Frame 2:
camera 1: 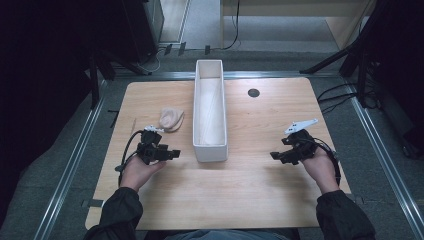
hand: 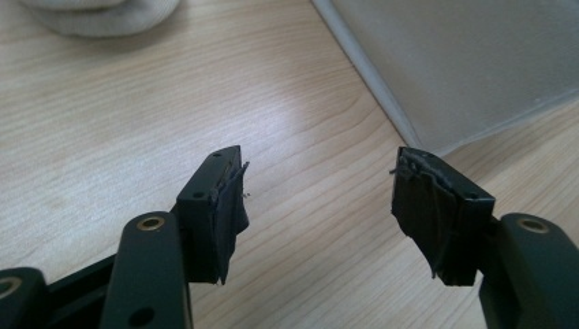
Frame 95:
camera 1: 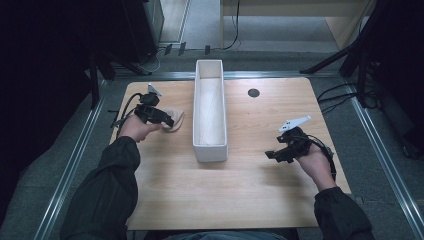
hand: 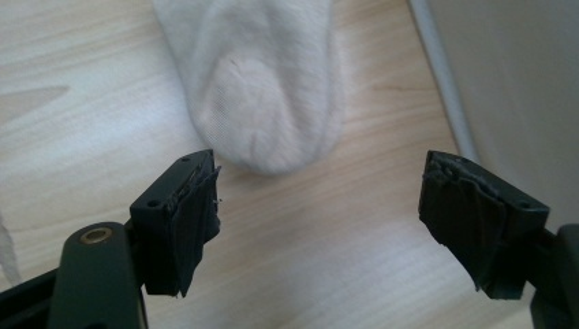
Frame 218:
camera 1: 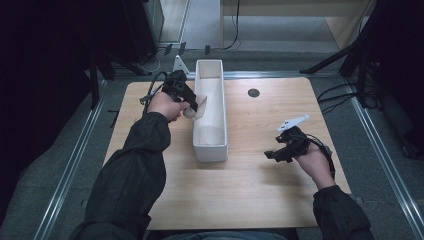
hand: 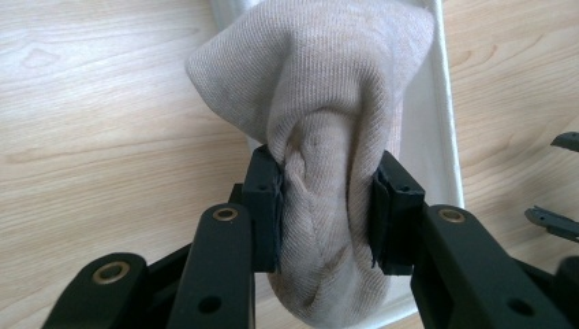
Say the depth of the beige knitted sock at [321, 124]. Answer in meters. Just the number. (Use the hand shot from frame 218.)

0.089

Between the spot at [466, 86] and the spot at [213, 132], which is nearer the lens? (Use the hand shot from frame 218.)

spot at [213, 132]

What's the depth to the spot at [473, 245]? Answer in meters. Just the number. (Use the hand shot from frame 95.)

0.079

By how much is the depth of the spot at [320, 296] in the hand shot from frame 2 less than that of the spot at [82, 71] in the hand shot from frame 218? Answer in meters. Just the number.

0.064

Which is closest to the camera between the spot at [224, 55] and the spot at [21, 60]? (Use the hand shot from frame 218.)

spot at [224, 55]

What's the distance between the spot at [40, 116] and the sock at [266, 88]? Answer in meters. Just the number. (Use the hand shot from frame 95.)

0.110

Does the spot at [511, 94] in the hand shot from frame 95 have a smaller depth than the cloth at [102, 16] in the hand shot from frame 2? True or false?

False

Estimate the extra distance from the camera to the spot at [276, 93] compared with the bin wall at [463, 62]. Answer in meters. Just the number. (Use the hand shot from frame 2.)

0.037

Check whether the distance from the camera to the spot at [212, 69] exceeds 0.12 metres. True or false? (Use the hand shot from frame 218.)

False

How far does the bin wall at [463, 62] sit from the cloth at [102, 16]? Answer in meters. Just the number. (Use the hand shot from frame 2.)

0.150

